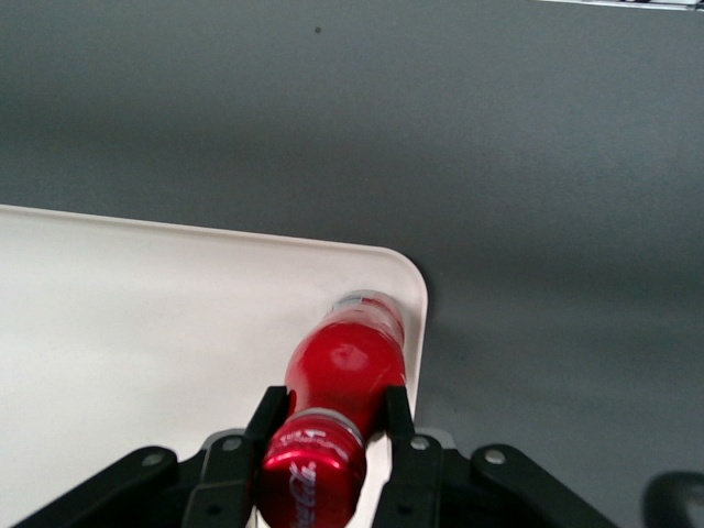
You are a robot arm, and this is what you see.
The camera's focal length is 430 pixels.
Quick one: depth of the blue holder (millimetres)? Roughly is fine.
Not found
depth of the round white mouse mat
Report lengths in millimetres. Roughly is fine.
Not in the image
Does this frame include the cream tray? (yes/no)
Yes
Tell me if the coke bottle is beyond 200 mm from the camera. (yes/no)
No
